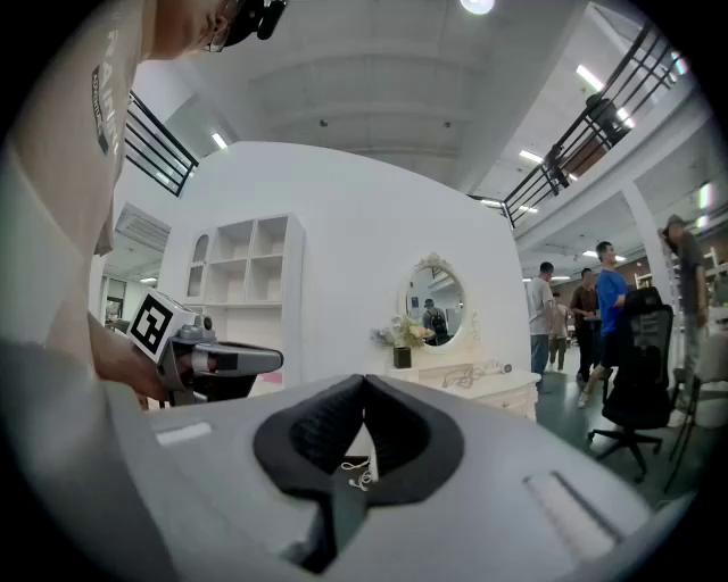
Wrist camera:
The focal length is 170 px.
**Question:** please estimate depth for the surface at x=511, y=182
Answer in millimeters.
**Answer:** 3691

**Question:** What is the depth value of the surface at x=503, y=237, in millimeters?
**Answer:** 1338

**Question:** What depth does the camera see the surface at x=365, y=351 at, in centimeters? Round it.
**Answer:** 117

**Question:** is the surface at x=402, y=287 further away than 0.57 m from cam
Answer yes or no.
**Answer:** Yes.

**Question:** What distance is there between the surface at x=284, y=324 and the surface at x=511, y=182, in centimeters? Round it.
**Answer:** 648

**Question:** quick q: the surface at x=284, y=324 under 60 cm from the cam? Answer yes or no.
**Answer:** No.

